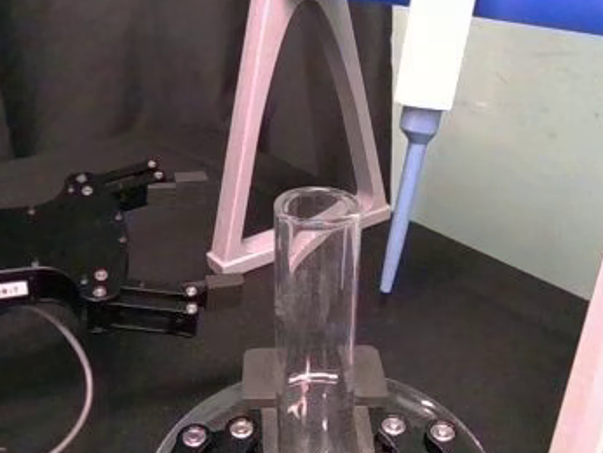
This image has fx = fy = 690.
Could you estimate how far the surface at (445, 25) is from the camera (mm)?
Roughly 314 millimeters.
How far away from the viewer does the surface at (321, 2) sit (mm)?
Roughly 479 millimeters.
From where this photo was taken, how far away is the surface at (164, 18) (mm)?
Roughly 764 millimeters.
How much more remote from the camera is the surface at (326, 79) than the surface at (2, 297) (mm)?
Roughly 591 millimeters.
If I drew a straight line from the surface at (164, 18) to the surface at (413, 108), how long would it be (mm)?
Roughly 515 millimeters.
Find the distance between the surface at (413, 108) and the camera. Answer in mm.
Roughly 331 millimeters.
